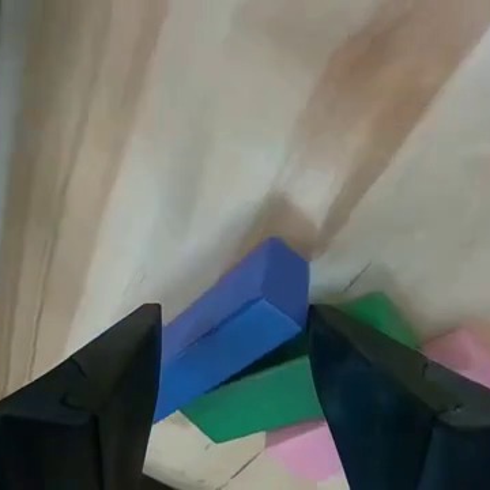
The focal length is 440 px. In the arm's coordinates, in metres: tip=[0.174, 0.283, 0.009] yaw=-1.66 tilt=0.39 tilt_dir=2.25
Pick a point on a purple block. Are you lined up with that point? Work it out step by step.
Purple block: at (230, 334)
Spot straight below the gripper: (240, 326)
Gap right in the image ≈ -0.001 m
Gap up in the image ≈ 0.003 m
Image right, in the arm's axes = (cos(yaw), sin(yaw)) = (cos(-1.66), sin(-1.66)) = (-0.089, -0.996)
Image up, in the arm's axes = (-sin(yaw), cos(yaw)) = (0.996, -0.089)
Move = gap right × image right + gap up × image up = -0.001 × (-0.089, -0.996) + 0.003 × (0.996, -0.089) = (0.003, 0.001) m
Goal = tip + move = (0.174, 0.283) + (0.003, 0.001) = (0.177, 0.284) m
Length of the move = √(0.003² + 0.001²) = 0.003 m
Lined up (within 0.02 m)? 0.003 < 0.02, so yes
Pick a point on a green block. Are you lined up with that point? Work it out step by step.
Green block: at (266, 399)
Spot straight below the gripper: (240, 326)
Gap right in the image ≈ 0.008 m
Gap up in the image ≈ -0.026 m
Image right, in the arm's axes = (cos(yaw), sin(yaw)) = (cos(-1.66), sin(-1.66)) = (-0.089, -0.996)
Image up, in the arm's axes = (-sin(yaw), cos(yaw)) = (0.996, -0.089)
Move = gap right × image right + gap up × image up = 0.008 × (-0.089, -0.996) + (-0.026) × (0.996, -0.089) = (-0.027, -0.006) m
Goal = tip + move = (0.174, 0.283) + (-0.027, -0.006) = (0.147, 0.277) m
Length of the move = √((-0.027)² + (-0.006)²) = 0.028 m
Lined up (within 0.02 m)? 0.028 ≥ 0.02, so no
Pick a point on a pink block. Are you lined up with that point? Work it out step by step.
Pink block: at (470, 361)
Spot straight below the gripper: (240, 326)
Gap right in the image ≈ 0.059 m
Gap up in the image ≈ -0.012 m
Image right, in the arm's axes = (cos(yaw), sin(yaw)) = (cos(-1.66), sin(-1.66)) = (-0.089, -0.996)
Image up, in the arm's axes = (-sin(yaw), cos(yaw)) = (0.996, -0.089)
Move = gap right × image right + gap up × image up = 0.059 × (-0.089, -0.996) + (-0.012) × (0.996, -0.089) = (-0.017, -0.058) m
Goal = tip + move = (0.174, 0.283) + (-0.017, -0.058) = (0.157, 0.225) m
Length of the move = √((-0.017)² + (-0.058)²) = 0.060 m
Lined up (within 0.02 m)? 0.060 ≥ 0.02, so no
